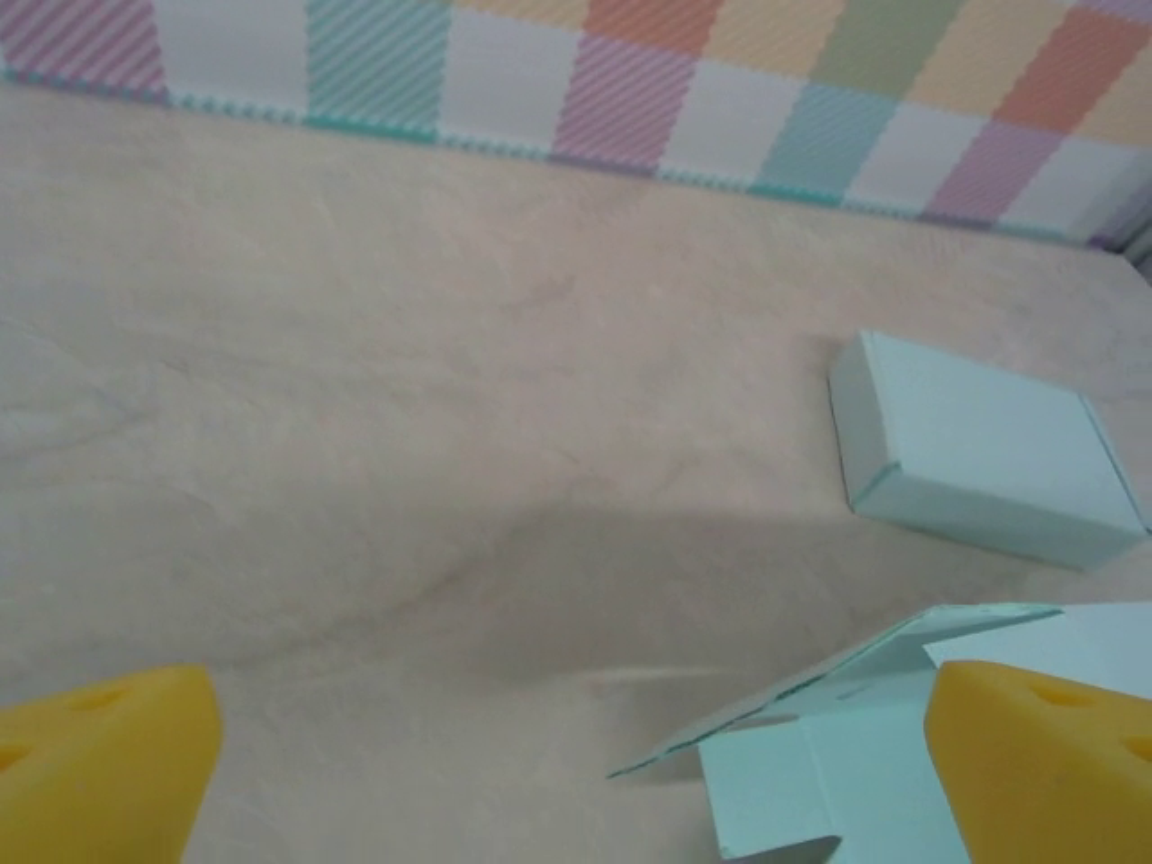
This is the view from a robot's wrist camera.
**Depth reading at the teal box @ (965, 450)? In m, please. Leave out the unit.**
0.369

**Depth reading at the paper box @ (818, 756)? In m, please. Leave out the unit.**
0.249

**How long is the teal box @ (965, 450), as best you can tell? In m, please. Leave out the unit.**
0.162

